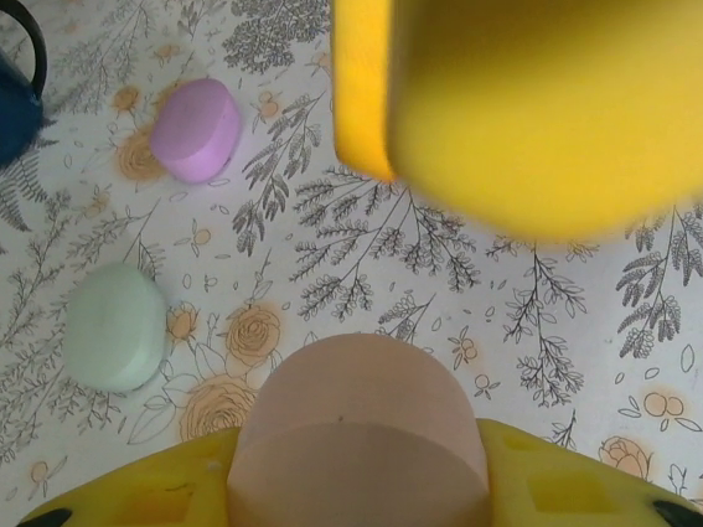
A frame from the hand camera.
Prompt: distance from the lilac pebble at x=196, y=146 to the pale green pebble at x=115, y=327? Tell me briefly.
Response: approx 10.1 centimetres

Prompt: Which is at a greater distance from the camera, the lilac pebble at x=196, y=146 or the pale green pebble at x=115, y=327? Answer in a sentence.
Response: The lilac pebble is farther.

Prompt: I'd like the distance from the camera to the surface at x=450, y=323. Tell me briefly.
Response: Close to 21.1 centimetres.

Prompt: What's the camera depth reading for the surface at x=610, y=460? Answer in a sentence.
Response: The depth is 17.6 centimetres.

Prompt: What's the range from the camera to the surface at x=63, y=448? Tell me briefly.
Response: Close to 21.9 centimetres.

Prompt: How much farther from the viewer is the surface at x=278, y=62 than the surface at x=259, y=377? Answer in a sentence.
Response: The surface at x=278, y=62 is farther by 9.1 centimetres.

